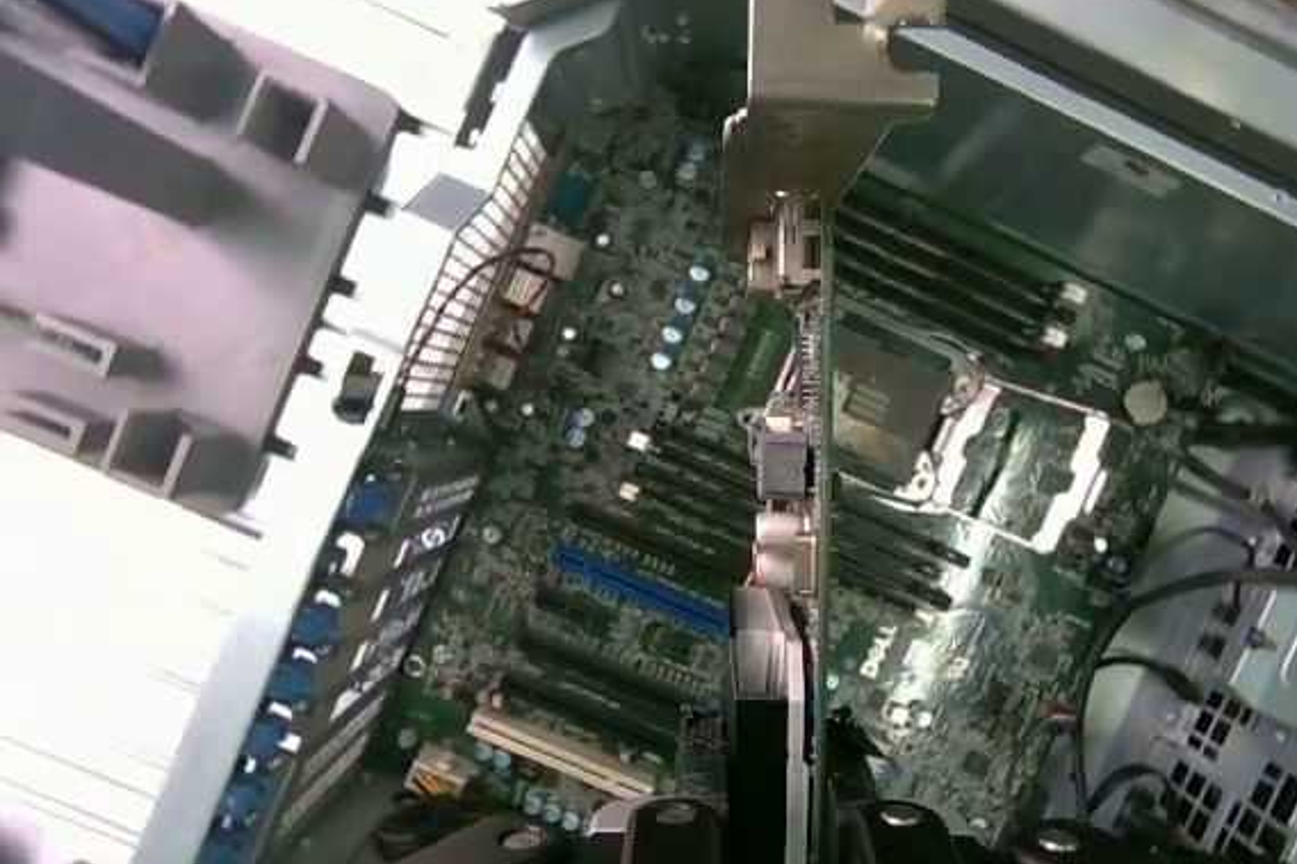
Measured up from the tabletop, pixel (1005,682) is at 1.8 cm.
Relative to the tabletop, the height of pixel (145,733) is 0.0 cm.
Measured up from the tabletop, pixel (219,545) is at 0.0 cm.
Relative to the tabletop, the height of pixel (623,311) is 1.9 cm.
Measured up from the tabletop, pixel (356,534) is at 13.0 cm.
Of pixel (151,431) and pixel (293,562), pixel (151,431) is lower.
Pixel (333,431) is 16.9 cm above the tabletop.
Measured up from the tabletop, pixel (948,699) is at 1.8 cm.
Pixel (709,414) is 1.9 cm above the tabletop.
